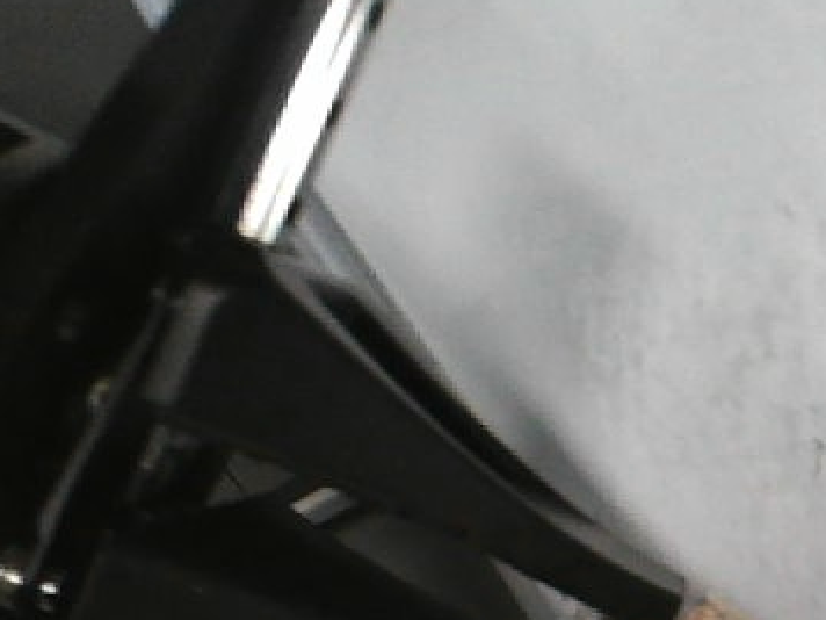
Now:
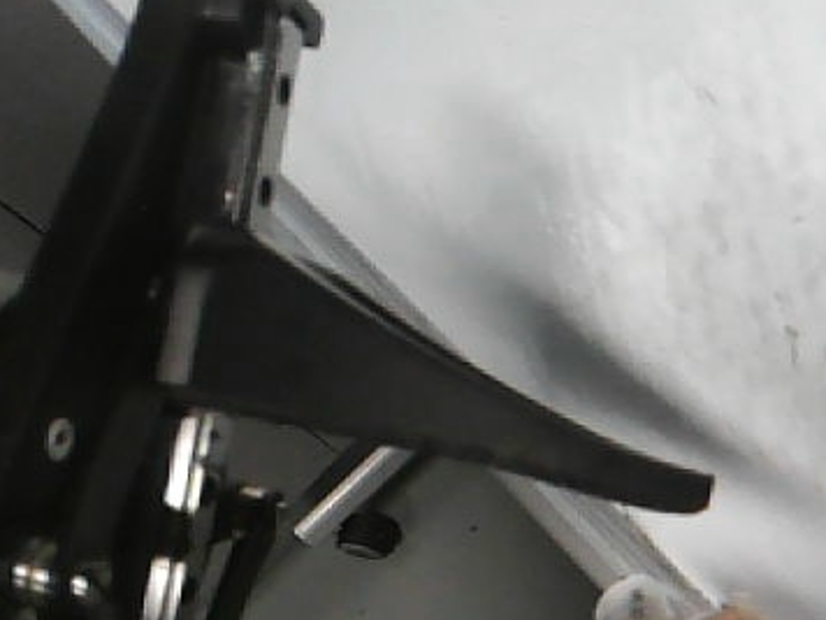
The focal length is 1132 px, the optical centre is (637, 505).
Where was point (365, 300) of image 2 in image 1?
moved
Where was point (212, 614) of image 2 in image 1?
moved
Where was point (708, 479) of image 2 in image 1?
moved
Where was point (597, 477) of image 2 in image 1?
moved
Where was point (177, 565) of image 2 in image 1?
moved
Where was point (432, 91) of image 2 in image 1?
[500, 150]
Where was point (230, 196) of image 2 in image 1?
moved
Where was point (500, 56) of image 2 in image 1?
[580, 132]
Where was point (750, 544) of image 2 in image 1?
out of view
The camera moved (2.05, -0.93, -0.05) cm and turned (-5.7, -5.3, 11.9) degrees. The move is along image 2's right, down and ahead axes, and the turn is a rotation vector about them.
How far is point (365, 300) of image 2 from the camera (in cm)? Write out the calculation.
In image 1: it moved, so can't triangulate
Estimated depth ≈ 16.0 cm
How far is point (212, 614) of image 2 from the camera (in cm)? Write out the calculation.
In image 1: it moved, so can't triangulate
Estimated depth ≈ 19.4 cm
